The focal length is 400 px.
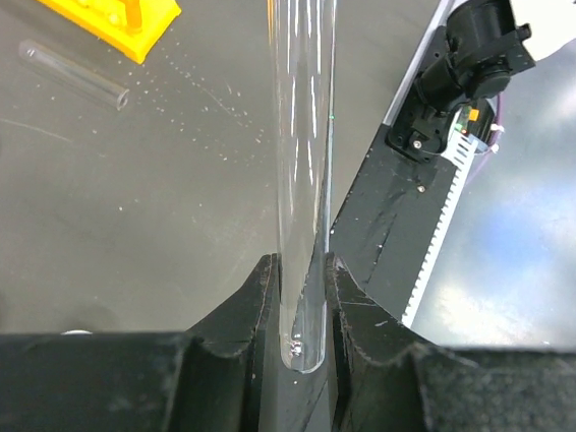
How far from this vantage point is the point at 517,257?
0.49m

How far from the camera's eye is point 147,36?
396mm

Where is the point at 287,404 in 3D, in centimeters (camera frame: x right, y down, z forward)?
(0.0, 18.1, 38.1)

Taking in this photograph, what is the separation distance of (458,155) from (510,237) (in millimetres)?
125

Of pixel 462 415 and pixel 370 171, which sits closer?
pixel 462 415

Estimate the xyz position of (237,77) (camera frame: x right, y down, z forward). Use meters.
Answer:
(-0.055, -0.151, 0.434)

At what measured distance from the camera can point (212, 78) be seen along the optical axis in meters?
0.42

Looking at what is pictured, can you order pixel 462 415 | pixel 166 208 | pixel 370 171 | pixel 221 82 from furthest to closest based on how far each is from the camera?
pixel 370 171 → pixel 221 82 → pixel 166 208 → pixel 462 415

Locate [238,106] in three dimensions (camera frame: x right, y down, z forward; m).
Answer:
(-0.053, -0.118, 0.428)

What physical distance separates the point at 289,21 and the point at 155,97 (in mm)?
335

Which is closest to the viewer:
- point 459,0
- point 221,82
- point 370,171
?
point 221,82

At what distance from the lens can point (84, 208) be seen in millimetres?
367

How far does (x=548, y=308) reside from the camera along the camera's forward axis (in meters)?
0.49

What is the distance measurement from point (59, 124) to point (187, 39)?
0.515 ft

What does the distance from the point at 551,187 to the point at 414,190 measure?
0.22 m

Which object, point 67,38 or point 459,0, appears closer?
point 67,38

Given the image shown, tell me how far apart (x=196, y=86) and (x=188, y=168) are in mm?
90

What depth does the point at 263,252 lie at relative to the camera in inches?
15.97

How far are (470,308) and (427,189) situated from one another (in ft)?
0.49

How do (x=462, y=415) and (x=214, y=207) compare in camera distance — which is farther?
(x=214, y=207)

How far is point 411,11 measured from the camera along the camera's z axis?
0.52 meters

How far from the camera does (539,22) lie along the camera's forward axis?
0.33 m

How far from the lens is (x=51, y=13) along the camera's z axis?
391 mm
